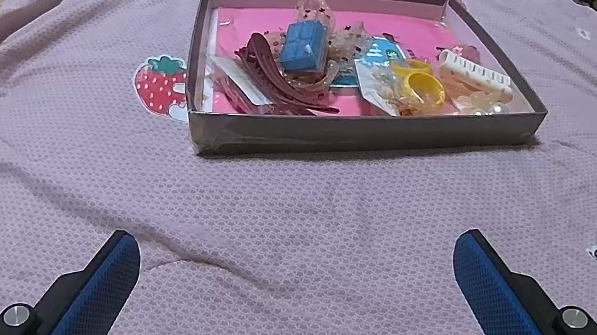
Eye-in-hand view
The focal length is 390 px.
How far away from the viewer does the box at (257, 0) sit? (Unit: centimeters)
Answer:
42.3
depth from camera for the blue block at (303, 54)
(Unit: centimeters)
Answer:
30.2
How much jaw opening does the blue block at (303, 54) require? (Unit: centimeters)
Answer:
3.5
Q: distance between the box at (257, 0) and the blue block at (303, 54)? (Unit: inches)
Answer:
6.2
